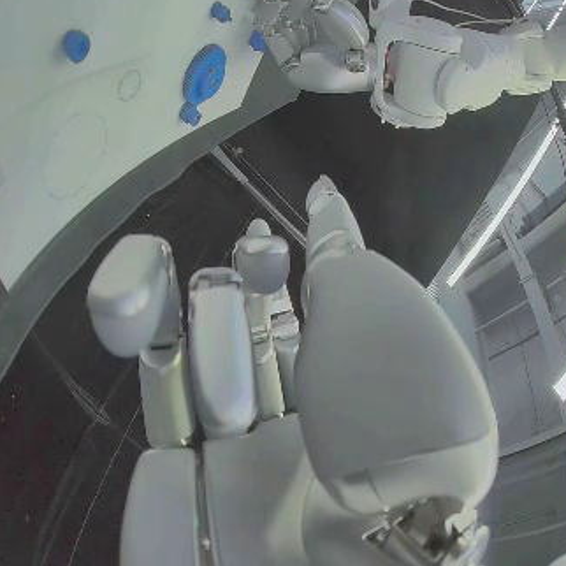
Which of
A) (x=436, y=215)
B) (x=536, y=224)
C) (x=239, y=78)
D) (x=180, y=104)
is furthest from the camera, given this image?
(x=536, y=224)

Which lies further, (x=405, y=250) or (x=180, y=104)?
(x=405, y=250)

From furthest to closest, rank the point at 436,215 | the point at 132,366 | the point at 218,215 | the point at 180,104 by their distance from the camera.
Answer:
the point at 436,215
the point at 218,215
the point at 132,366
the point at 180,104

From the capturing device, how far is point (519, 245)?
1.722 m

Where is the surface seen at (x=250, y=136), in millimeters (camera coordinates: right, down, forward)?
(-161, -524, 990)

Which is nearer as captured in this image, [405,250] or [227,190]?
[227,190]

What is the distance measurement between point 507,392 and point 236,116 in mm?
3128

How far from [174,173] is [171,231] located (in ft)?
1.508

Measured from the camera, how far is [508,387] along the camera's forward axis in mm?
1745

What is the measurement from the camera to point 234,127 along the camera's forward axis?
1.477ft

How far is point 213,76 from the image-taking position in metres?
0.225

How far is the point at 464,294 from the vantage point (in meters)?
2.465

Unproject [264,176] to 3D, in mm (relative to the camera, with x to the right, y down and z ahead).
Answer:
(-93, -392, 1058)

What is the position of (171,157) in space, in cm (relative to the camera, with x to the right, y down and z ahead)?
(-16.3, -13.9, 30.3)

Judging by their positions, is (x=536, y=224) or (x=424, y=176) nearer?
(x=424, y=176)

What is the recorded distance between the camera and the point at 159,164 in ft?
0.930

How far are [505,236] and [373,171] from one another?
222.2cm

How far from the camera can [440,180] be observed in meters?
1.031

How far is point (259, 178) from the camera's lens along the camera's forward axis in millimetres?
1034

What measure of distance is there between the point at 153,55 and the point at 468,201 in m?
1.493

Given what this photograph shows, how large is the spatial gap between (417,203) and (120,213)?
1.278 m

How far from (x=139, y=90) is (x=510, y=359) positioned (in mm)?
3286

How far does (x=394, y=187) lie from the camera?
3.557ft
